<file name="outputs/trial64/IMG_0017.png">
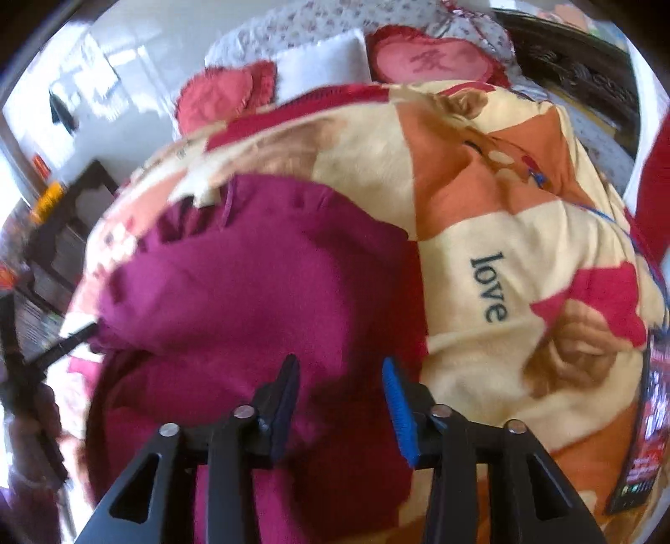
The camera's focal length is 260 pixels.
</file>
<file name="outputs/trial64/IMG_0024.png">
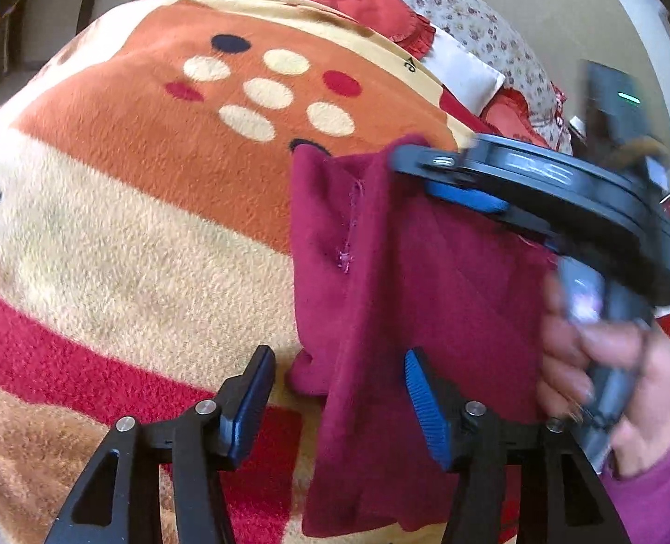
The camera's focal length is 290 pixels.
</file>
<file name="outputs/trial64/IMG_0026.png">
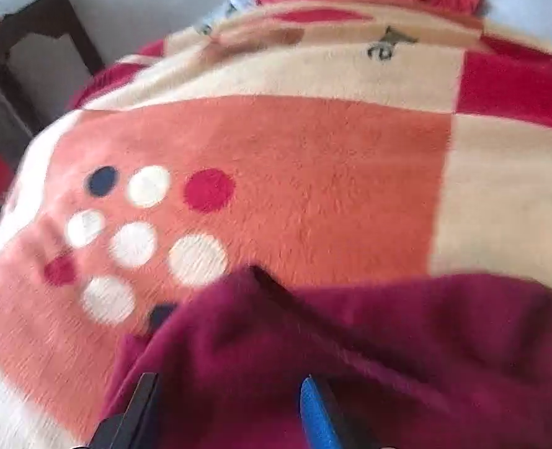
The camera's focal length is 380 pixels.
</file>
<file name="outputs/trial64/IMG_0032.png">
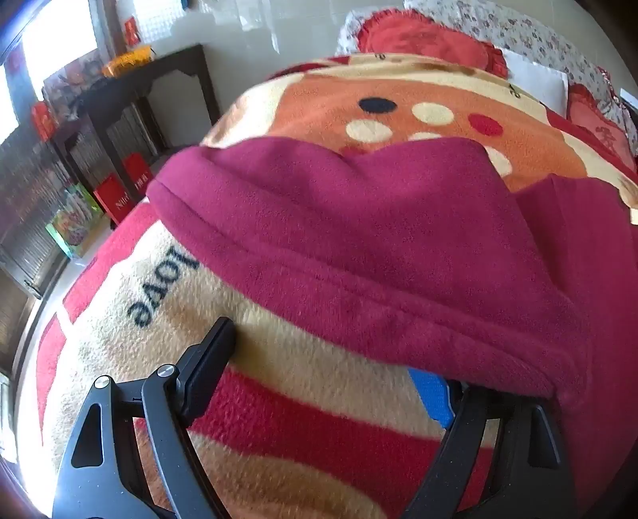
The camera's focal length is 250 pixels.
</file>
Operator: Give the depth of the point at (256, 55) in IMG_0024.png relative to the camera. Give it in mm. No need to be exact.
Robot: about 179 millimeters
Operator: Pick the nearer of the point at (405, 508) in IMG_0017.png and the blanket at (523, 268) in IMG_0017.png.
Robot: the point at (405, 508) in IMG_0017.png
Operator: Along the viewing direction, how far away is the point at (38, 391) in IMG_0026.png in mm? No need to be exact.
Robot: about 183 millimeters
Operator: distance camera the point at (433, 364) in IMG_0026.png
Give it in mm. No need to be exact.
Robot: about 123 millimeters
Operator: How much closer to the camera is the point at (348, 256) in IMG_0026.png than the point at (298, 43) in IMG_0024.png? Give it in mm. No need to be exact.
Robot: 35 millimeters
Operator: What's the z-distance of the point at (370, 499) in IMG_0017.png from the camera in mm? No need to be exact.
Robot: about 116 millimeters
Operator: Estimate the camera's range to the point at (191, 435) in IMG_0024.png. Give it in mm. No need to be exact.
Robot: about 61 millimeters
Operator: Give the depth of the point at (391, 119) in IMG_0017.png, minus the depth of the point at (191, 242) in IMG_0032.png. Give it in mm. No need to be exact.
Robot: 117 millimeters
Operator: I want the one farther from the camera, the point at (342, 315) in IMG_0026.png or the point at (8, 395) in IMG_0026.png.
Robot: the point at (8, 395) in IMG_0026.png
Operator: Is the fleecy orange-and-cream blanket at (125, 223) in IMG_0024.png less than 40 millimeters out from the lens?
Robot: no
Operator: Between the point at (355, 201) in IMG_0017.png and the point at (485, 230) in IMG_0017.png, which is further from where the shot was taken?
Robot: the point at (355, 201) in IMG_0017.png
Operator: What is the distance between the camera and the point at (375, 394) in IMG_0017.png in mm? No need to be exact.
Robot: about 153 millimeters
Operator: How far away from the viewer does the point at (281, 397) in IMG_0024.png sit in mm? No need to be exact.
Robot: about 115 millimeters
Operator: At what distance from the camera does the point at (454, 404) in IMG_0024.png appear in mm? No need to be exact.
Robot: about 76 millimeters
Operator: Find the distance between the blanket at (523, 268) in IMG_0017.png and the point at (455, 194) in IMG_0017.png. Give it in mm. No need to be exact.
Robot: about 87 millimeters
